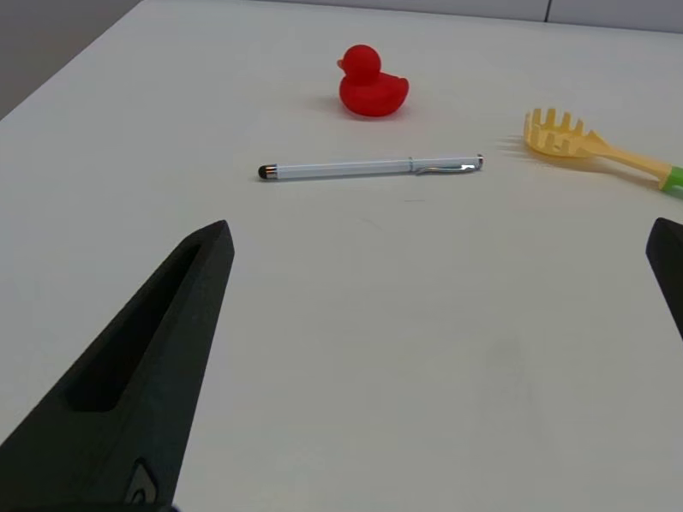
Query: Give me the range from the camera to point (417, 208). Reply in plain English.
Result: I'd say 31.7cm.
Query: Range to point (258, 89)? Reply in plain English.
Result: The depth is 43.5cm.
Query: Give a pixel on a pen, and its distance along the optical axis in centimetres.
Result: (371, 168), 34.1cm
